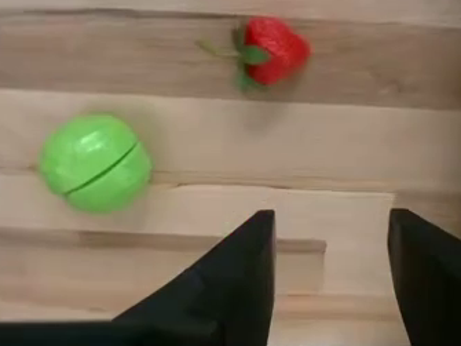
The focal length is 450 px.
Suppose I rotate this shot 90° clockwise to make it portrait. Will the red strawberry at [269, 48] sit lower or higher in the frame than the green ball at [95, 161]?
Lower.

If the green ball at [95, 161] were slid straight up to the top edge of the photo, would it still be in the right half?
No.

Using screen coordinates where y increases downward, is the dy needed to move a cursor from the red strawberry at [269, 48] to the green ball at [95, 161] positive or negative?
Positive.

